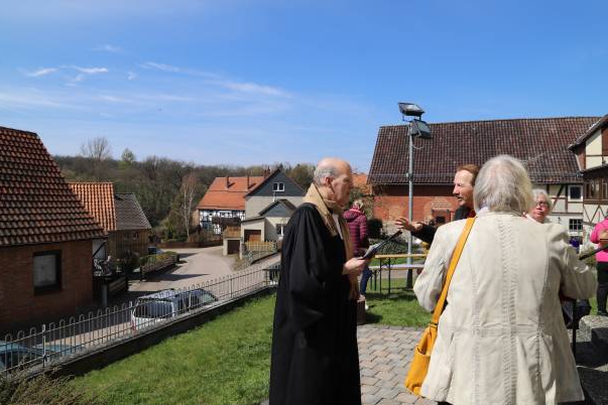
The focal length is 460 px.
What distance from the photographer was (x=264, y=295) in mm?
12397

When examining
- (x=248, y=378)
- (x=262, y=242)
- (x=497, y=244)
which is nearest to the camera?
(x=497, y=244)

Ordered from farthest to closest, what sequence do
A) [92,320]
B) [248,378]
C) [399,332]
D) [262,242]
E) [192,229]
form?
[192,229], [262,242], [92,320], [399,332], [248,378]

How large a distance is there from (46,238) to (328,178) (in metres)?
15.1

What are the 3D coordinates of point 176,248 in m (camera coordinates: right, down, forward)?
(-14.98, 5.41, 54.27)

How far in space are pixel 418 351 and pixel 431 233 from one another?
1576 mm

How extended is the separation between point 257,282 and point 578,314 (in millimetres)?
9545

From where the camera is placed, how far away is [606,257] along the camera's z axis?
586 cm

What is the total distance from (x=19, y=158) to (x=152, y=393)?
14692 mm

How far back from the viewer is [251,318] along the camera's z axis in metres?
9.51

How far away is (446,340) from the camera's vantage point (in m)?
2.44

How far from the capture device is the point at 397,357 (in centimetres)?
587

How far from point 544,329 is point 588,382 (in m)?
2.31

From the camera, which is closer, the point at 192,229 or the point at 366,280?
the point at 366,280

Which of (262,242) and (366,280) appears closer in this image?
(366,280)

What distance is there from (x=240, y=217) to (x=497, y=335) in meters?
60.5

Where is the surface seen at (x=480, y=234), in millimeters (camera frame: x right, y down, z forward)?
(896, 161, 2346)

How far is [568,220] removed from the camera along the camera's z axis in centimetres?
2609

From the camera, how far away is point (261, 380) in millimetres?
5318

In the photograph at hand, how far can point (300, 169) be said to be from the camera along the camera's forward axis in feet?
222

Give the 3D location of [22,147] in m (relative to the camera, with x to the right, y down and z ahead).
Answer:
(-10.54, -2.06, 17.19)

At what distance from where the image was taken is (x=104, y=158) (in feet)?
258

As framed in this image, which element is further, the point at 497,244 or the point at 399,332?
the point at 399,332
